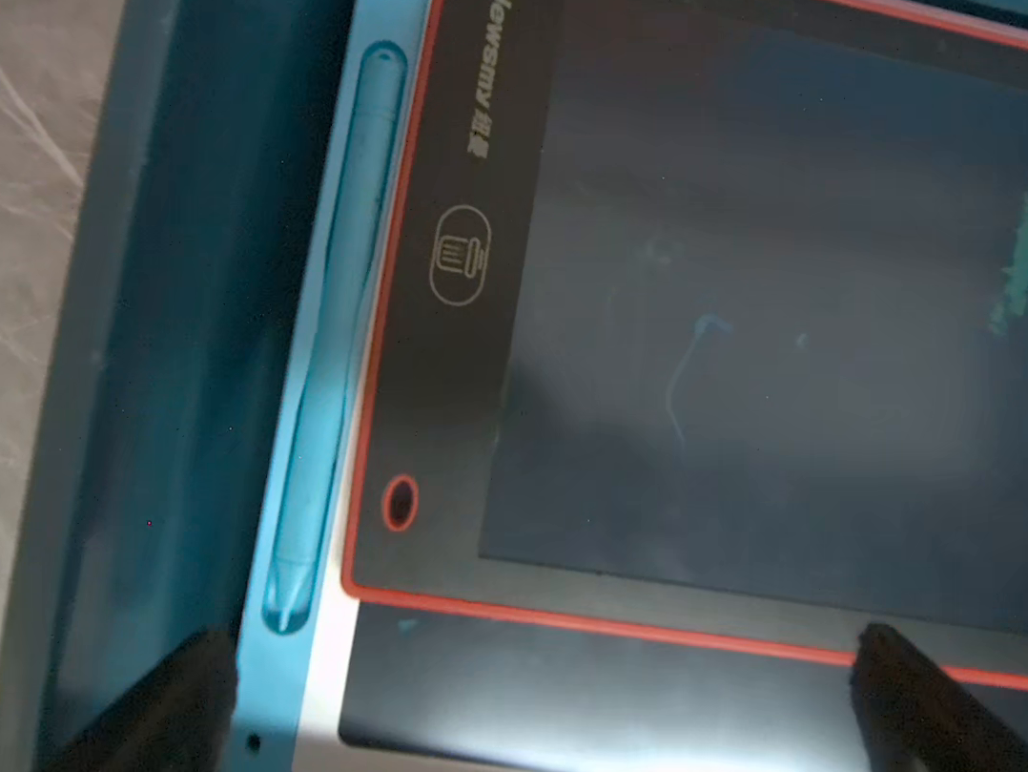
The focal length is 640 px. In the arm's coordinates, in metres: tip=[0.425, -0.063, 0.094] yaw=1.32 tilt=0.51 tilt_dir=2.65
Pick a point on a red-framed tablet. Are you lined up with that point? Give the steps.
Red-framed tablet: at (842, 303)
Where the gripper would land: (517, 544)
Error right in the image ≈ 0.077 m
Error up in the image ≈ 0.051 m
Image right, in the arm's axes = (cos(yaw), sin(yaw)) = (cos(1.32), sin(1.32)) = (0.248, 0.969)
Image up, in the arm's axes = (-sin(yaw), cos(yaw)) = (-0.969, 0.248)
Move = error right × image right + error up × image up = 0.077 × (0.248, 0.969) + 0.051 × (-0.969, 0.248) = (-0.030, 0.087) m
Target = tip + move = (0.425, -0.063) + (-0.030, 0.087) = (0.395, 0.024) m
Length of the move = √((-0.030)² + 0.087²) = 0.092 m
Lined up (within 0.02 m)? 0.092 ≥ 0.02, so no
